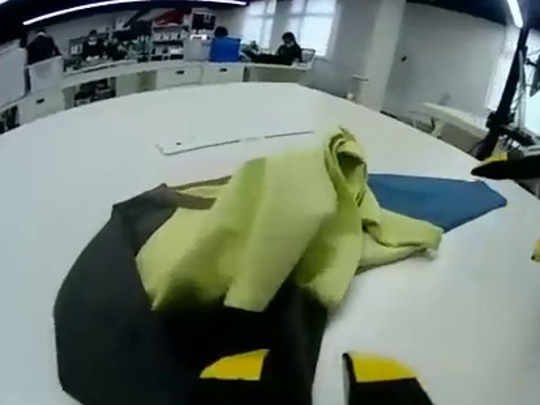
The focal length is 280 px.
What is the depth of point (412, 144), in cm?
57.7
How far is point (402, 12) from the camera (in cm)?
313.4
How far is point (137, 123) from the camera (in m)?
0.44
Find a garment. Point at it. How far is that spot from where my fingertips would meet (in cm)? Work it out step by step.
Where the fingertips would meet: pixel (298, 345), depth: about 12.4 cm
Garment: pixel (296, 217), depth: about 16.0 cm
Ahead = object depth - fingertip depth = 16.0 - 12.4 = 3.6 cm
Right of the fingertips: about -0.2 cm
Down from the fingertips: about -6.3 cm
Distance = sqrt(ahead^2 + right^2 + down^2) = sqrt(3.6^2 + (-0.2)^2 + (-6.3)^2) = 7.3 cm
